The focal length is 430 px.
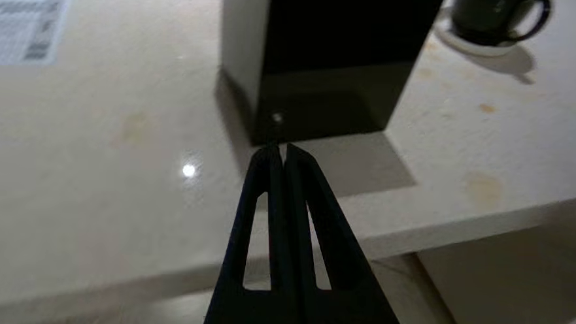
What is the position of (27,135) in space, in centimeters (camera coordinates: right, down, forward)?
(-20.7, -2.1, 32.0)

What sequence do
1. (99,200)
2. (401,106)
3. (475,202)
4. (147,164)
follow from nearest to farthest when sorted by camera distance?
(99,200) < (147,164) < (475,202) < (401,106)

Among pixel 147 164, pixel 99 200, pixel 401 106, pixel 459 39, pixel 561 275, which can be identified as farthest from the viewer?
pixel 561 275

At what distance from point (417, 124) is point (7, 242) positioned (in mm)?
356

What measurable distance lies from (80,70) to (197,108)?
0.121m

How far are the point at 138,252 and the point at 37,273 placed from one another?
6.2 centimetres

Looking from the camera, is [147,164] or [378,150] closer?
[147,164]

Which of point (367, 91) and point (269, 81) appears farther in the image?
point (367, 91)

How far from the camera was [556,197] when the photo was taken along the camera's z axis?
37.9 centimetres

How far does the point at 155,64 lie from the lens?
417 millimetres

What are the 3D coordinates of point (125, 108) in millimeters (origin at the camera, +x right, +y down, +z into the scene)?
(-143, -47, 365)

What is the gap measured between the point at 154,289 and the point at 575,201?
351mm

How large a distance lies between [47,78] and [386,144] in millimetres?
314

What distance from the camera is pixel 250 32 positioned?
1.008 ft

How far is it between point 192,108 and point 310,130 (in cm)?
10.9

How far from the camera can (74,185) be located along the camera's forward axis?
11.73 inches

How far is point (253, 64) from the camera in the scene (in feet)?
1.022

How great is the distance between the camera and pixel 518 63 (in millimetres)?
519

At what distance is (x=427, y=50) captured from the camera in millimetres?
518

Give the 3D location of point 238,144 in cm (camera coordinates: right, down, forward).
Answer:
(-4.2, -1.4, 36.0)

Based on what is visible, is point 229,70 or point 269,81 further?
point 229,70

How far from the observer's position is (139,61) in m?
0.416

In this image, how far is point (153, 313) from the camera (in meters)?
1.054
